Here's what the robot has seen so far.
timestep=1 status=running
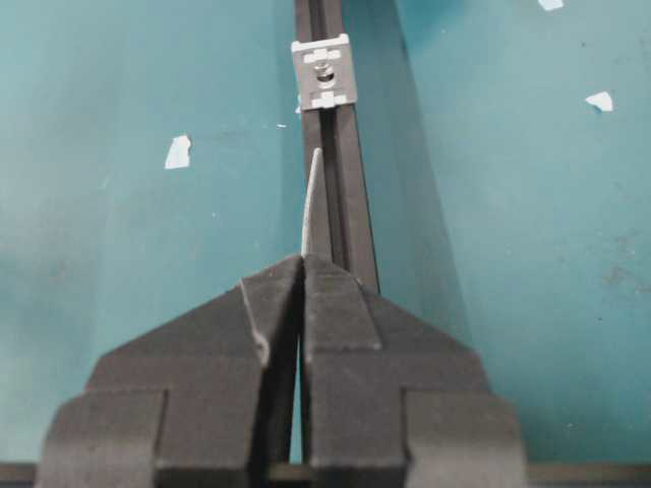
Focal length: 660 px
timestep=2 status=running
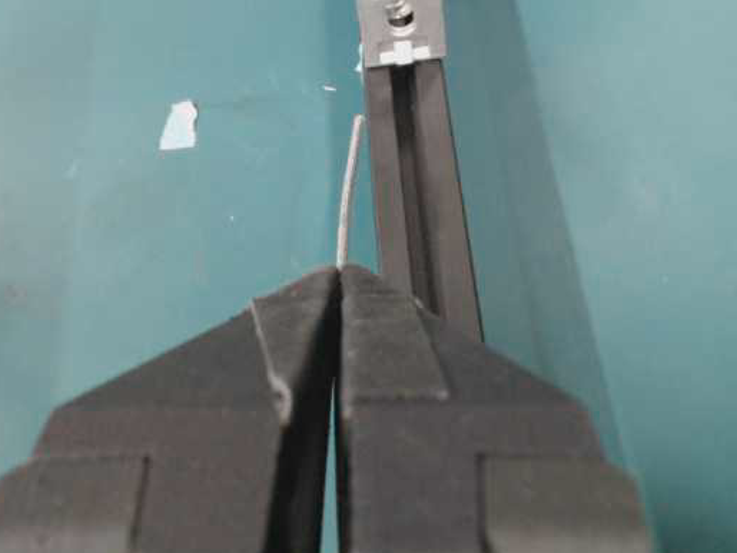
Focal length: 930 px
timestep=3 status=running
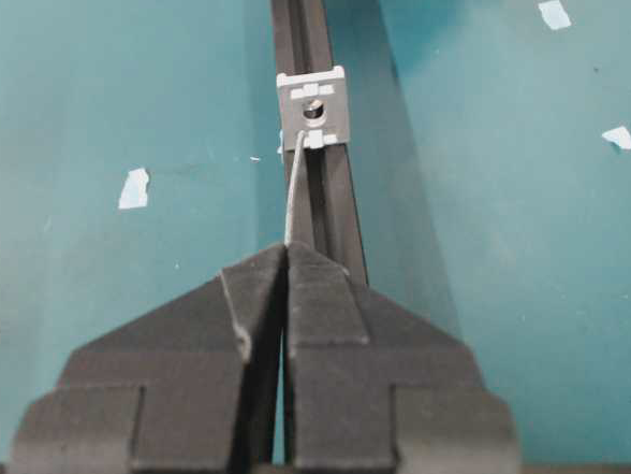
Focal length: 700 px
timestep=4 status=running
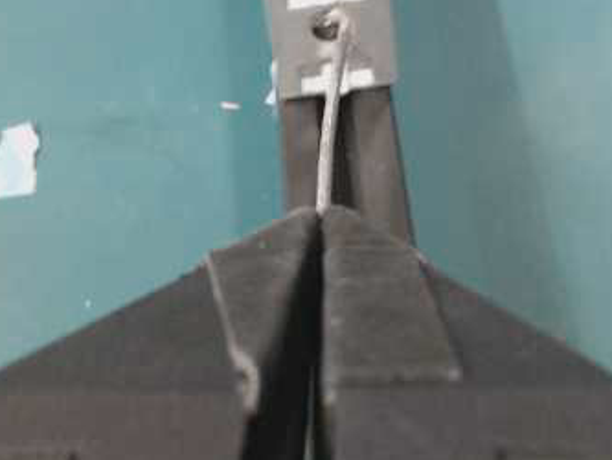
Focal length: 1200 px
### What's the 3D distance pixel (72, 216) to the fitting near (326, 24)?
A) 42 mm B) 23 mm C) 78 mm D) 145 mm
C

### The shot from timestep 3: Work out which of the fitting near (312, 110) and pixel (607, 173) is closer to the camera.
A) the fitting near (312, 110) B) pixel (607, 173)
A

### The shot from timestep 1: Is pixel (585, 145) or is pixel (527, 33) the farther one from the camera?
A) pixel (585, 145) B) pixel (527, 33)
B

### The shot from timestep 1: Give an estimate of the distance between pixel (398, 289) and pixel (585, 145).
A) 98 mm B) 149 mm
A

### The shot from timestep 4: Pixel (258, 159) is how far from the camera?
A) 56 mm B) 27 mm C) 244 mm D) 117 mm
C

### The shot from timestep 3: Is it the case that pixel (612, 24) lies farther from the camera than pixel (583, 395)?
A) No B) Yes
B

